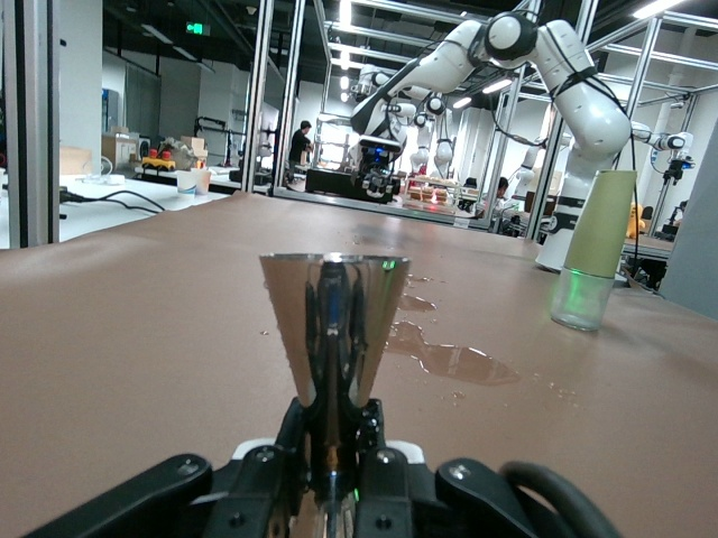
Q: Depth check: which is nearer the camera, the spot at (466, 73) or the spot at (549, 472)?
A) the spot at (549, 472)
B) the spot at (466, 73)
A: A
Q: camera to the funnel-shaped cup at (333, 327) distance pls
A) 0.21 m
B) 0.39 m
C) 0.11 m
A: C
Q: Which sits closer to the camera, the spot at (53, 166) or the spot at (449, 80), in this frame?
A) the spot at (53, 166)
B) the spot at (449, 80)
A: A
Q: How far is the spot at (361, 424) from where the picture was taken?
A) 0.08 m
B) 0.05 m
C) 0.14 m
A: C
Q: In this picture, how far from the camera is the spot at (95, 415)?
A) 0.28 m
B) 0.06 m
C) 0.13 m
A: A
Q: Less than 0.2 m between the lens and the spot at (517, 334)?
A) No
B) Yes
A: A
